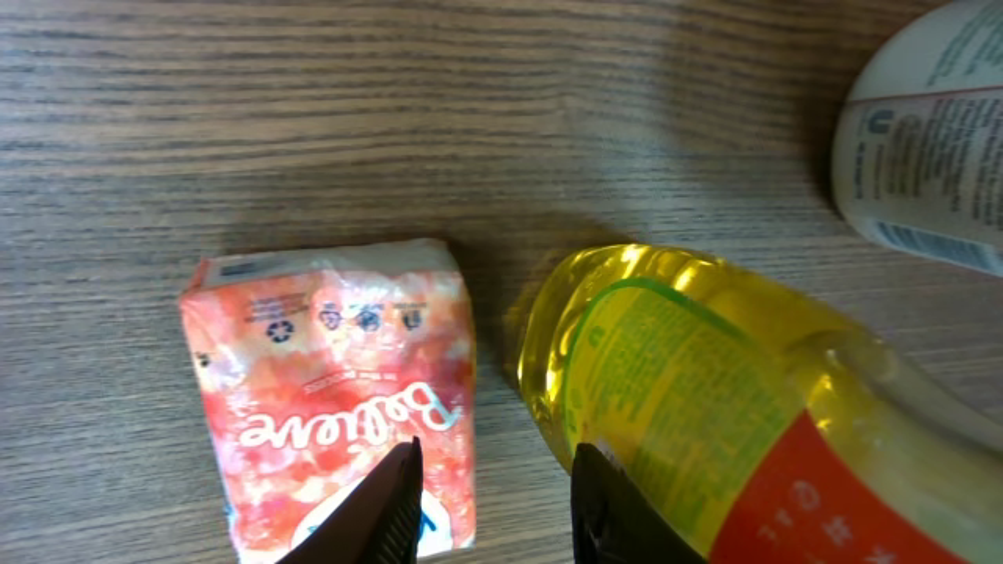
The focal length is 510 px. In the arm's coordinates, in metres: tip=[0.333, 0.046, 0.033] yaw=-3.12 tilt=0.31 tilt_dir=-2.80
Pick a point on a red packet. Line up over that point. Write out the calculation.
Red packet: pixel (329, 329)
Spot straight below the gripper: (471, 414)
Error right in the picture: about -0.027 m
Error up in the picture: about 0.024 m
Picture right, in the arm's axes = (cos(yaw), sin(yaw)) = (cos(-3.12), sin(-3.12)) = (-1.000, -0.022)
Picture up, in the arm's axes = (-sin(yaw), cos(yaw)) = (0.022, -1.000)
Move = error right * picture right + error up * picture up = -0.027 * (-1.000, -0.022) + 0.024 * (0.022, -1.000) = (0.028, -0.023) m
Target = tip + move = (0.333, 0.046) + (0.028, -0.023) = (0.361, 0.023) m
Length of the move = sqrt(0.028^2 + (-0.023)^2) = 0.036 m
Lined up before moving (within 0.02 m)? 0.036 >= 0.02, so no
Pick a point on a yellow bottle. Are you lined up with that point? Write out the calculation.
Yellow bottle: pixel (680, 361)
Spot straight below the gripper: (471, 414)
Error right in the picture: about 0.030 m
Error up in the picture: about 0.023 m
Picture right, in the arm's axes = (cos(yaw), sin(yaw)) = (cos(-3.12), sin(-3.12)) = (-1.000, -0.022)
Picture up, in the arm's axes = (-sin(yaw), cos(yaw)) = (0.022, -1.000)
Move = error right * picture right + error up * picture up = 0.030 * (-1.000, -0.022) + 0.023 * (0.022, -1.000) = (-0.029, -0.024) m
Target = tip + move = (0.333, 0.046) + (-0.029, -0.024) = (0.304, 0.022) m
Length of the move = sqrt((-0.029)^2 + (-0.024)^2) = 0.038 m
Lined up (within 0.02 m)? 0.038 >= 0.02, so no
